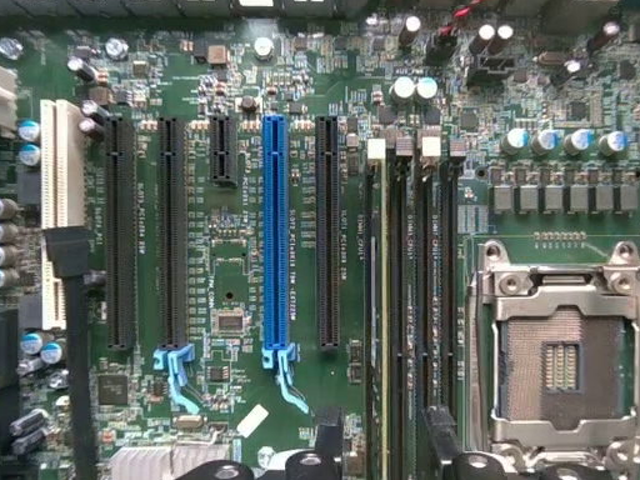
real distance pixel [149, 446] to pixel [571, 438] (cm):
17.2
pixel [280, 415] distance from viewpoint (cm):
20.0
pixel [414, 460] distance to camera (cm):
19.6
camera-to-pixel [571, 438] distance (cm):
19.3
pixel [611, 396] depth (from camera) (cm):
19.5
